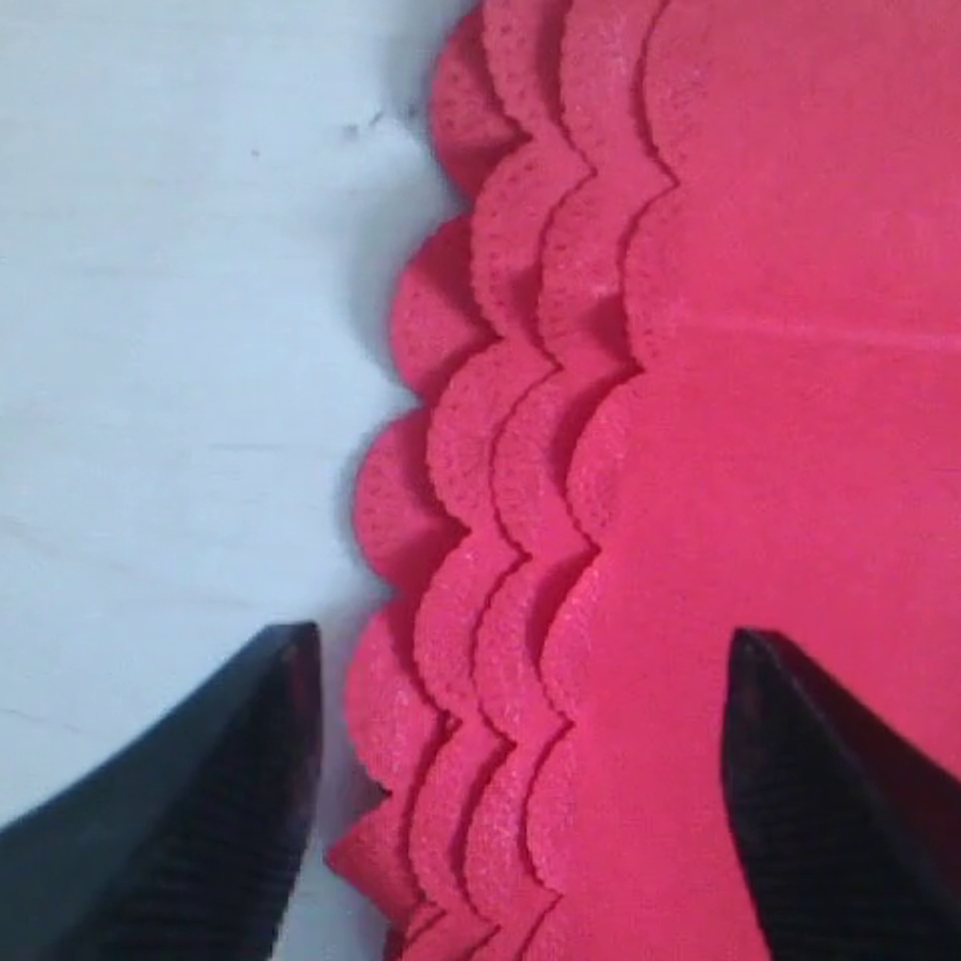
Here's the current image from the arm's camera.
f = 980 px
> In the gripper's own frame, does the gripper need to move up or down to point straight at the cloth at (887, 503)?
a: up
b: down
b
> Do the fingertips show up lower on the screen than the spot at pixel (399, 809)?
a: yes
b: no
b
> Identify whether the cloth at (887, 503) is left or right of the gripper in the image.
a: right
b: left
a
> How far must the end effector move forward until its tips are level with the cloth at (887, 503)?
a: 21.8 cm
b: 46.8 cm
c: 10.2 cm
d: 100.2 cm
c
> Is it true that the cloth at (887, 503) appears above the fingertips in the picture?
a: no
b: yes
b
